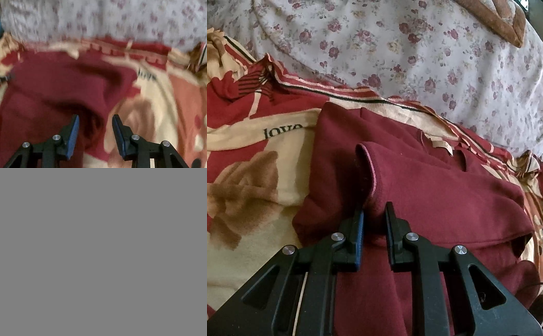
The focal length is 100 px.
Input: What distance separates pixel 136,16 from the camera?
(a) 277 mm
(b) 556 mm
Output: a
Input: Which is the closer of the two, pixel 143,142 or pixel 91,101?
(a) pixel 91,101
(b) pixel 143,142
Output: b
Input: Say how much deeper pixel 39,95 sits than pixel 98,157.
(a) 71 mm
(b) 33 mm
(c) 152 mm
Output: a
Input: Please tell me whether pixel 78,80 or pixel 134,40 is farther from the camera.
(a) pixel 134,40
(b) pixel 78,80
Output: a
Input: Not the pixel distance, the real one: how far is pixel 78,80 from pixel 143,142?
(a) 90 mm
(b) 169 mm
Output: b
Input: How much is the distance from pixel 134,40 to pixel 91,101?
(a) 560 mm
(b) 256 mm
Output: b
